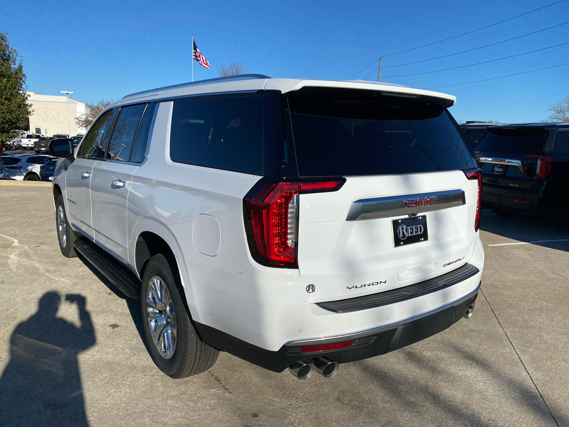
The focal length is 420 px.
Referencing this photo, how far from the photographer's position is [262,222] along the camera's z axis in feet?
6.52

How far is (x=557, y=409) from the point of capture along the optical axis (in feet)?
8.52

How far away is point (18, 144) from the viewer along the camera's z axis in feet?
177

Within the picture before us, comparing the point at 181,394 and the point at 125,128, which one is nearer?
the point at 181,394

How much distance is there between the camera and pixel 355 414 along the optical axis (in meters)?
2.51

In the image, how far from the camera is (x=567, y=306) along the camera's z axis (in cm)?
420

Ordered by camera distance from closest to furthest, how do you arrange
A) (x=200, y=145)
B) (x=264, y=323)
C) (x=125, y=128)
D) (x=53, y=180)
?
(x=264, y=323) → (x=200, y=145) → (x=125, y=128) → (x=53, y=180)

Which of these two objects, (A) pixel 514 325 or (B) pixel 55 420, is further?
(A) pixel 514 325

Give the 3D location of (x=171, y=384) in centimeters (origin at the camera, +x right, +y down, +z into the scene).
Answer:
(-76, 114, 278)

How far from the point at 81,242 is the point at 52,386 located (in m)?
2.24

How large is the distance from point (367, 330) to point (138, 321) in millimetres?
2337

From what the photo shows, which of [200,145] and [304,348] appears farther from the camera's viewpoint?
[200,145]

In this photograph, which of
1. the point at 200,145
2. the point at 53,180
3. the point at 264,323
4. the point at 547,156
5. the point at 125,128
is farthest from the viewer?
the point at 547,156

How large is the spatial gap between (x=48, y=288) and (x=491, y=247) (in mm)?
5937

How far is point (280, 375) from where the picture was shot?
2.93 m

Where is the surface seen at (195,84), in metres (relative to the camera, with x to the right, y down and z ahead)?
(-0.63, -0.91, 2.93)

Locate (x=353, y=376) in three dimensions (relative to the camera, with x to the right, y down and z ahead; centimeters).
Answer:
(48, 114, 291)

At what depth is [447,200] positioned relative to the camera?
2482mm

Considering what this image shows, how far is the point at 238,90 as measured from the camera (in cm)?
241

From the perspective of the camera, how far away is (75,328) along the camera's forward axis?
11.5ft

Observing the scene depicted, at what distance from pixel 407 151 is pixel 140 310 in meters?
2.87

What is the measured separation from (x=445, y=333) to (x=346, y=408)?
142cm

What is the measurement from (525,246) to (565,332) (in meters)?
3.10
